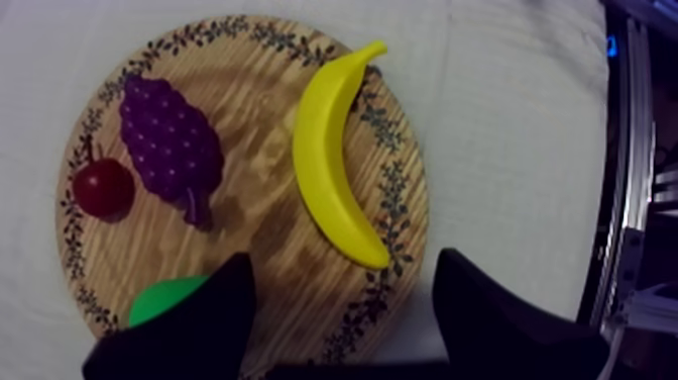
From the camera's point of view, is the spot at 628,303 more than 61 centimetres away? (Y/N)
N

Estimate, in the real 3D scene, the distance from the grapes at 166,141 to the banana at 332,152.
11.8 centimetres

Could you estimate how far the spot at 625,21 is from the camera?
29.9 centimetres

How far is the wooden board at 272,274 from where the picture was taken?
29.3 centimetres

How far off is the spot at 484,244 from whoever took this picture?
28.5 centimetres

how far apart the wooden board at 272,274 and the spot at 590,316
27.2 centimetres

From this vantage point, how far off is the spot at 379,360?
27.5 centimetres

